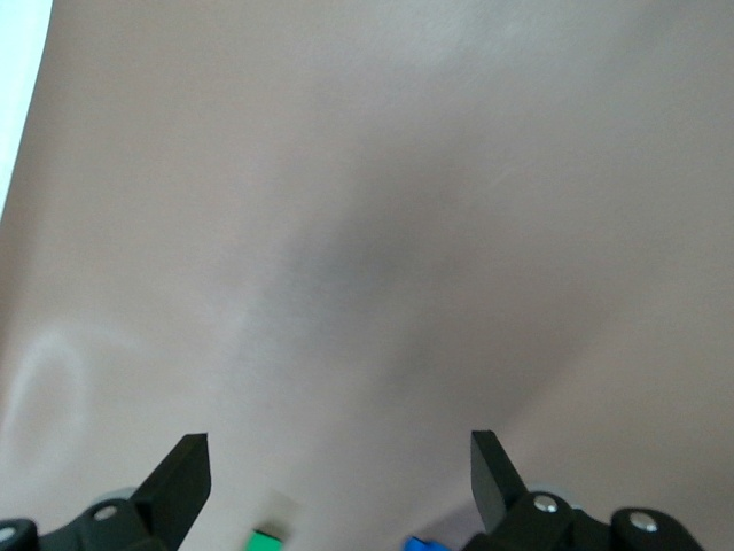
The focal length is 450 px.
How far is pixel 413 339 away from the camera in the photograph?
0.38m

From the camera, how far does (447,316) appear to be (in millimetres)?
363

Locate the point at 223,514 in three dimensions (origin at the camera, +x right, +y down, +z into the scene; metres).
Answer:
(-0.164, 0.266, 0.493)

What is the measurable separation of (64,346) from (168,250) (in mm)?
159

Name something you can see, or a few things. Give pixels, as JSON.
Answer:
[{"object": "green cube", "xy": [270, 537]}]

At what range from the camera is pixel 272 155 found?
0.32 metres

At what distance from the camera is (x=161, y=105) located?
1.035 feet

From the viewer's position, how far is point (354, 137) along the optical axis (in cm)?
31.2

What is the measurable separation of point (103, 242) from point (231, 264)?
109mm

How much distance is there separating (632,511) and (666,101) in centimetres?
28.0

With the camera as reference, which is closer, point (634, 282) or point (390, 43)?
point (390, 43)

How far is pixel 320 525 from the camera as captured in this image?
48.4cm

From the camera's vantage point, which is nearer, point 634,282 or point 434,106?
point 434,106

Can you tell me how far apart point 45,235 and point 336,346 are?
261 millimetres

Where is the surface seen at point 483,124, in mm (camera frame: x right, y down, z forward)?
(77, -104, 300)

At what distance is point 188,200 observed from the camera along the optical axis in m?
0.34

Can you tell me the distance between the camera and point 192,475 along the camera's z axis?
13.5cm

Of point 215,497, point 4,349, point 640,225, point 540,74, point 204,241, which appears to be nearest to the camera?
point 540,74
